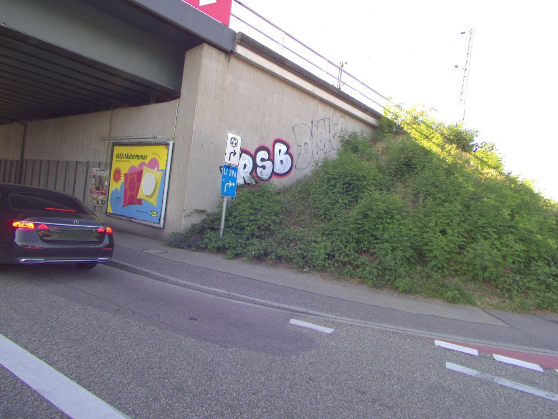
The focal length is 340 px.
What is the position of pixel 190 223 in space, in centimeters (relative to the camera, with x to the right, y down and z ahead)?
(-278, 44, 1084)

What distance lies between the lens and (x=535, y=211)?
9.71 metres

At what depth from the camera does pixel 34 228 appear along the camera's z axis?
540 cm

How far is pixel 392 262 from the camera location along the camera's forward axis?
24.8 feet

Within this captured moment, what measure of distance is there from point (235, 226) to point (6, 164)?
19.3 metres

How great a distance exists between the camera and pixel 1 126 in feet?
84.8

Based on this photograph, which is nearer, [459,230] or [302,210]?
[459,230]

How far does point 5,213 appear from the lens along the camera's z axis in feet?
18.3

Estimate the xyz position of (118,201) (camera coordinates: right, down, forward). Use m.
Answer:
(-5.97, -0.27, 12.88)

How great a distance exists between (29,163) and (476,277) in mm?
21898

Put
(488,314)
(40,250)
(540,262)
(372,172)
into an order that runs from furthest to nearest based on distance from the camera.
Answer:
1. (372,172)
2. (540,262)
3. (488,314)
4. (40,250)

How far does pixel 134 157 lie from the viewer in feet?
40.6

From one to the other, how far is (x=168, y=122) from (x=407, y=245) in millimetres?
8343

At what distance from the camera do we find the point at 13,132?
69.1ft

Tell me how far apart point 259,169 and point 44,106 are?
1211 centimetres

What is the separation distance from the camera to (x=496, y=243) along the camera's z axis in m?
8.38

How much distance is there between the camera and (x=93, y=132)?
14.8 meters

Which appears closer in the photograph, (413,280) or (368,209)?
(413,280)

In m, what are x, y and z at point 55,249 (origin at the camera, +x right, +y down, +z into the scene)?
(-3.61, 0.62, 5.56)

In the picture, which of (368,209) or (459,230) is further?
(368,209)

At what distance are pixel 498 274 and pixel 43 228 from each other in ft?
31.2

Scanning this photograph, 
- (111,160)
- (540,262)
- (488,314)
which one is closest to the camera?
(488,314)

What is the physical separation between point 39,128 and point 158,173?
1164 cm
